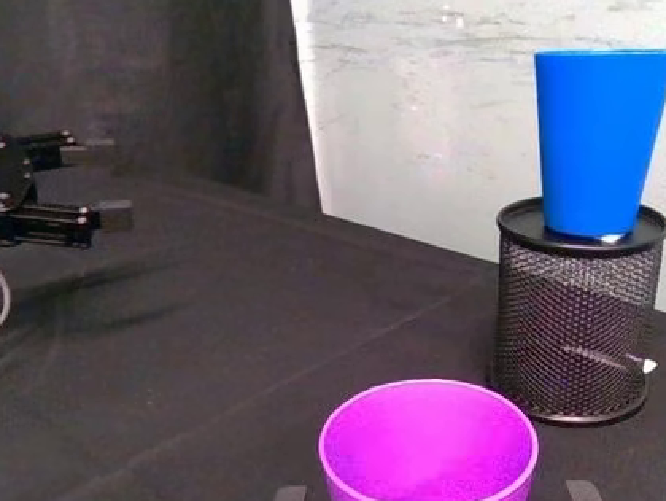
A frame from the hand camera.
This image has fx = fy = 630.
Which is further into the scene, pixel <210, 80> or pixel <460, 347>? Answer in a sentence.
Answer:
Ranking pixel <210, 80> and pixel <460, 347> by depth, the farther comes out as pixel <210, 80>.
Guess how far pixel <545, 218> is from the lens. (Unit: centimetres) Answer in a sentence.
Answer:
Pixel <545, 218> is at a depth of 30.6cm.
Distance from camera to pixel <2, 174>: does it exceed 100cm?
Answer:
No.
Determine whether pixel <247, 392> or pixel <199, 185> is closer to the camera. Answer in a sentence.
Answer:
Pixel <247, 392> and pixel <199, 185> differ in depth, and the closer of them is pixel <247, 392>.
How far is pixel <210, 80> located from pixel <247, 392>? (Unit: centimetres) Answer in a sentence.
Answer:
Pixel <247, 392> lies at a distance from pixel <210, 80> of about 69.4cm.
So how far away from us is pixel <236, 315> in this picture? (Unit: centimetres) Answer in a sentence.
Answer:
The z-distance from the camera to pixel <236, 315> is 45.8cm.
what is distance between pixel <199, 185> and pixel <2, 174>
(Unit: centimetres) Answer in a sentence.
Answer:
Measured in 3D, the distance from pixel <199, 185> to pixel <2, 174> is 44.9cm.
